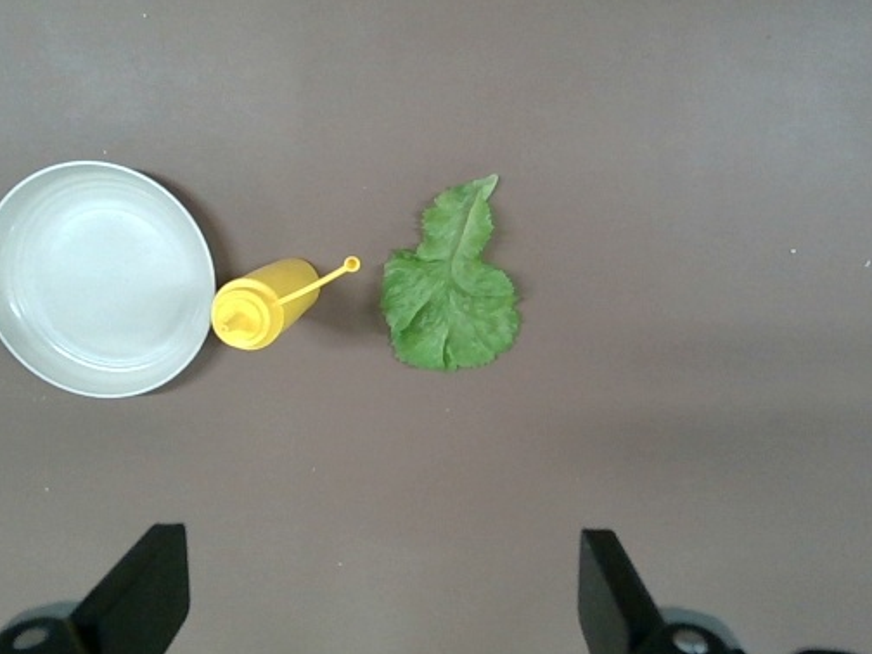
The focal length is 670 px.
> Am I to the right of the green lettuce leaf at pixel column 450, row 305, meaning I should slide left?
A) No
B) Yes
A) No
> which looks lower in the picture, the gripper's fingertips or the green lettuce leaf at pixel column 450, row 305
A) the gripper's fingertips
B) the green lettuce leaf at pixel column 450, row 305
A) the gripper's fingertips
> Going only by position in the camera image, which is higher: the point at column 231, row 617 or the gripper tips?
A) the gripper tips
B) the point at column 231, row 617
A) the gripper tips
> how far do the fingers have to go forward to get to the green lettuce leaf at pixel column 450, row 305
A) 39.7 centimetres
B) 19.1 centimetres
A) 39.7 centimetres
